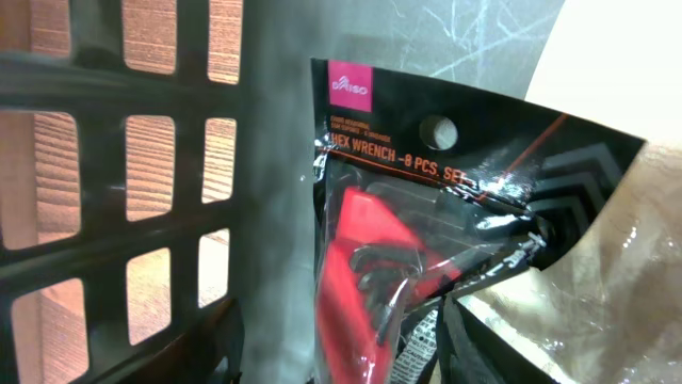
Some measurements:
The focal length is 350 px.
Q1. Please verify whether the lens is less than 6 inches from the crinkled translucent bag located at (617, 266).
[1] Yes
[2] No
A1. [1] Yes

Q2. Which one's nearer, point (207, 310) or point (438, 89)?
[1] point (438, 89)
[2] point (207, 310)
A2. [1] point (438, 89)

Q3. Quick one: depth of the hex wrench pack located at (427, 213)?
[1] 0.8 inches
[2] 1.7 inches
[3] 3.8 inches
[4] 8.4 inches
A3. [3] 3.8 inches

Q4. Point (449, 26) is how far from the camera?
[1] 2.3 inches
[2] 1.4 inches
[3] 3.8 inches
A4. [3] 3.8 inches

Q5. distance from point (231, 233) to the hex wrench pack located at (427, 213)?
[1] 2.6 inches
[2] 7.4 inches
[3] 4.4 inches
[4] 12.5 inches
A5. [1] 2.6 inches

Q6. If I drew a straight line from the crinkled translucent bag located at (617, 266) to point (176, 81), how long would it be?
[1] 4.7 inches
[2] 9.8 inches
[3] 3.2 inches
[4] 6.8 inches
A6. [1] 4.7 inches

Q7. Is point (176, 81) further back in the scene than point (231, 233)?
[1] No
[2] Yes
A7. [1] No

